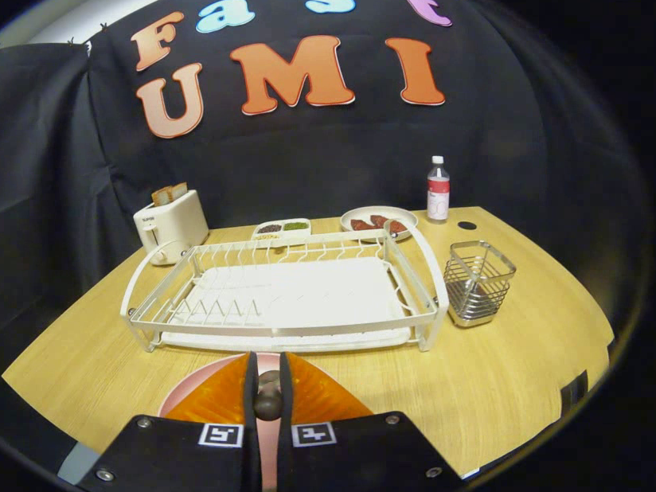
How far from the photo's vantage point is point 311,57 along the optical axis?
0.60 meters

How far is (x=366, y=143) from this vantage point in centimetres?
74.7

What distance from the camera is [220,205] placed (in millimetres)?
843

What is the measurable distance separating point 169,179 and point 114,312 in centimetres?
62.2

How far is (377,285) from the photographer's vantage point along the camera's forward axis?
1.370 ft

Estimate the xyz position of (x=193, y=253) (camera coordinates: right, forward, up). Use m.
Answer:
(-0.254, 0.450, -0.017)

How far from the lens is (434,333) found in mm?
275

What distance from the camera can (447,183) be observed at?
2.003 ft

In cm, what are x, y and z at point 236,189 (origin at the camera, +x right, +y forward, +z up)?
(-30.1, 81.5, 21.9)

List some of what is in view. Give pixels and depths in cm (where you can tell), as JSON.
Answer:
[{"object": "wire basket", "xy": [478, 282]}, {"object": "wooden bench", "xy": [497, 381]}, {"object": "pink plate", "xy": [184, 388], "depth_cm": 20.6}, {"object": "white dish rack", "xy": [283, 294], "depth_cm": 41.5}]

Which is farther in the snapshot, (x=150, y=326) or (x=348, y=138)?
(x=348, y=138)

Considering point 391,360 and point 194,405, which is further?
point 391,360

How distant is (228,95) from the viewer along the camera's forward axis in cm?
65.4

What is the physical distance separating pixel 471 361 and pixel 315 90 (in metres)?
0.82

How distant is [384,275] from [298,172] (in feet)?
1.66

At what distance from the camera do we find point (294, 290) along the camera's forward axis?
16.69 inches

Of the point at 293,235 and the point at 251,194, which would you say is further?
the point at 251,194

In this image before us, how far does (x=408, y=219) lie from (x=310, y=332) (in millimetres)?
511
